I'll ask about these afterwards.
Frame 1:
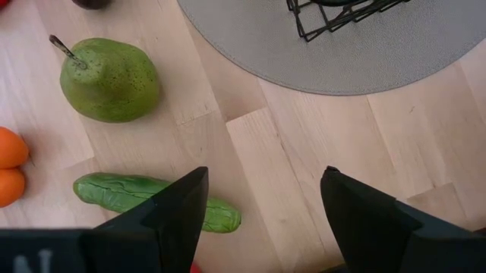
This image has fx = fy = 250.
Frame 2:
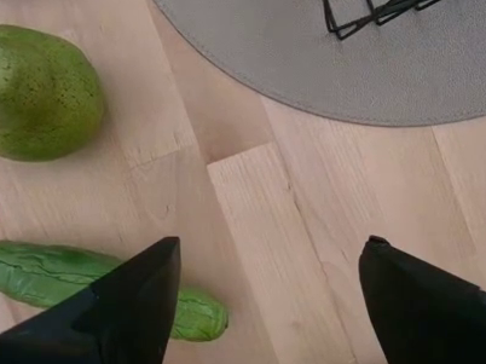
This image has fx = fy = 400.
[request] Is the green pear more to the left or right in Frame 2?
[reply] left
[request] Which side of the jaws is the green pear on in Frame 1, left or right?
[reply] left
